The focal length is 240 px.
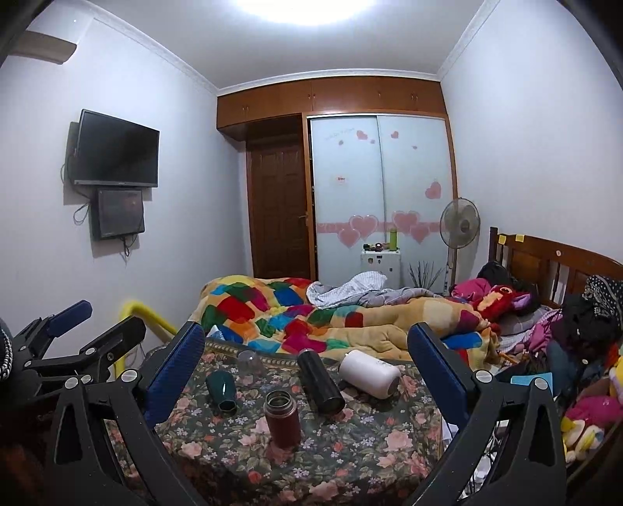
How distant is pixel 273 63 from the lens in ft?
5.954

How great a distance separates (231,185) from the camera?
2854 mm

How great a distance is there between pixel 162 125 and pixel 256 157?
5.343 ft

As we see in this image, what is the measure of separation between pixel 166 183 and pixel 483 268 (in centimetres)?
245.0

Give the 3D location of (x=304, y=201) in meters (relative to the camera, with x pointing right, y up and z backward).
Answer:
(0.008, 0.714, -2.993)

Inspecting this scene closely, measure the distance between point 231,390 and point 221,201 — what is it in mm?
2447

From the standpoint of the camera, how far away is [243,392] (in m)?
0.528

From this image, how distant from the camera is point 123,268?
123.0 centimetres

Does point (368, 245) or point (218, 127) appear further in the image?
point (218, 127)

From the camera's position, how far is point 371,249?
6.996ft

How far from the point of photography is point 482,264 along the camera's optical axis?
1.632 meters

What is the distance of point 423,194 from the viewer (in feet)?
7.055

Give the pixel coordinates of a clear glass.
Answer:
[249,363]

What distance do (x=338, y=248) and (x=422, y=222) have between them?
0.906m

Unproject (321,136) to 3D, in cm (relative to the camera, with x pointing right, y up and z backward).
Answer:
(18.1, 123.9, -224.6)

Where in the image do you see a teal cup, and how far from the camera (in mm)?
(221, 390), 464 mm

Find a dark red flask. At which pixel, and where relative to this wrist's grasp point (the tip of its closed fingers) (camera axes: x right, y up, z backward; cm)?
(282, 419), offset (-3.6, -23.3, -20.8)

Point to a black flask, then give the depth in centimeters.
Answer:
(319, 381), 48.4 centimeters

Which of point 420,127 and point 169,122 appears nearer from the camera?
point 169,122

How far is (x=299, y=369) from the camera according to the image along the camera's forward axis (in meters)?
0.612

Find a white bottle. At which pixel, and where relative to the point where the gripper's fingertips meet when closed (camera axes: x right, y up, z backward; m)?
(370, 372), offset (0.146, -0.216, -0.344)

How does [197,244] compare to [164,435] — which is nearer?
[164,435]
